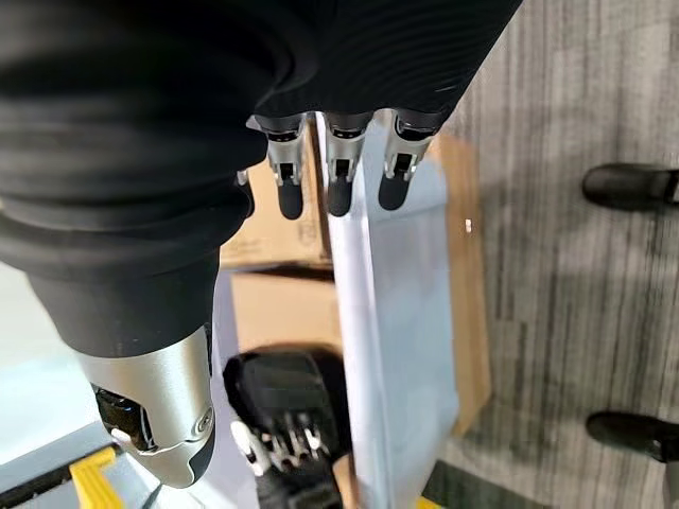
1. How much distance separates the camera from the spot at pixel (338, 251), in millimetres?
304
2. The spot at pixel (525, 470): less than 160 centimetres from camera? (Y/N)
Y.
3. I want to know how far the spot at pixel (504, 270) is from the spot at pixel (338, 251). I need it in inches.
18.9
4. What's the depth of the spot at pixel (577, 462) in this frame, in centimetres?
61.7
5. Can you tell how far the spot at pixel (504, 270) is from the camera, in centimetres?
64.7
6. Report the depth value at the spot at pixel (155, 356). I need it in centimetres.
7.4
